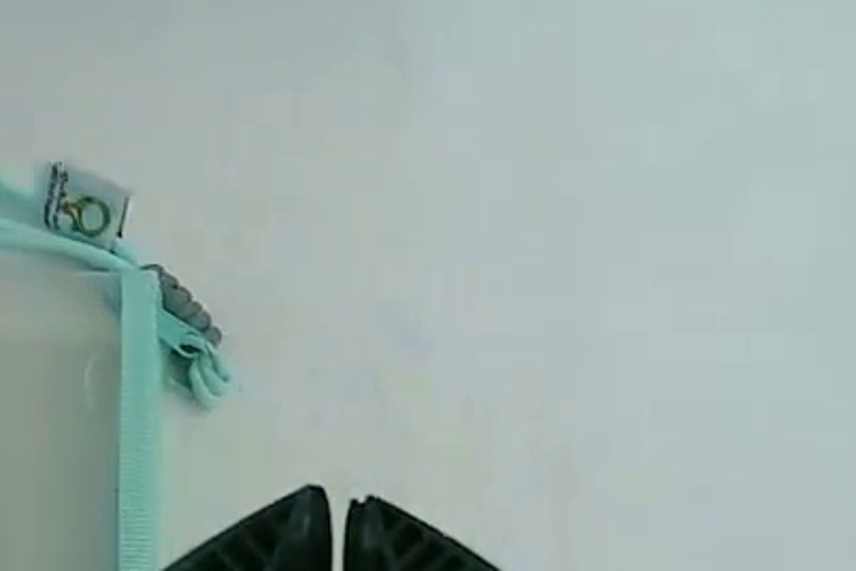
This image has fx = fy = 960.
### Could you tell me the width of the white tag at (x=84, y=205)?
About 0.027 meters

